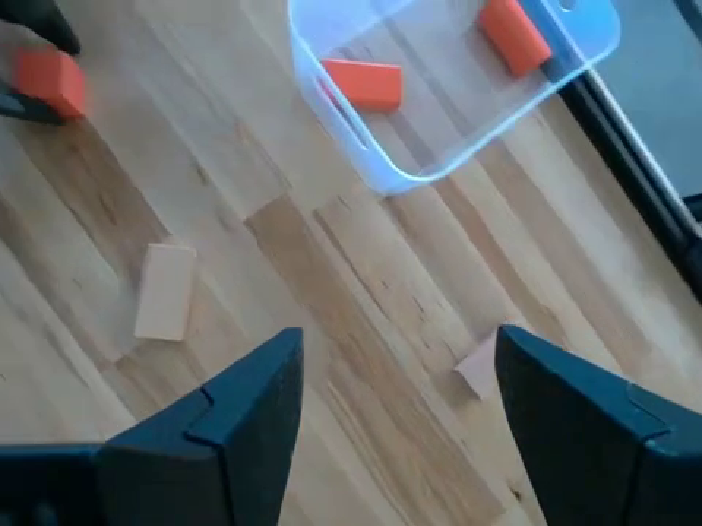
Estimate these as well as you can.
<question>Relative to where the hand is now, is the pale wood bar left or right?</question>
<answer>left</answer>
<question>Would moving the gripper 10 centimetres in its pointing direction leave it still before the pale wood bar?</question>
<answer>Yes</answer>
